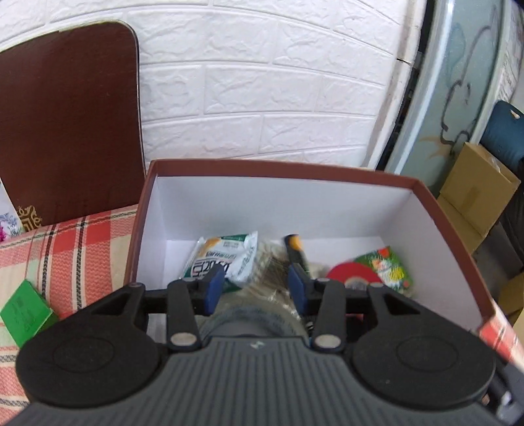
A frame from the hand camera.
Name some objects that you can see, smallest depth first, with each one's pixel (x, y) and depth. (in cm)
white green snack packet: [236, 253], 20.7 cm
red tape roll: [346, 273], 21.6 cm
green colorful packet: [384, 261], 25.4 cm
white cardboard box: [339, 214], 25.7 cm

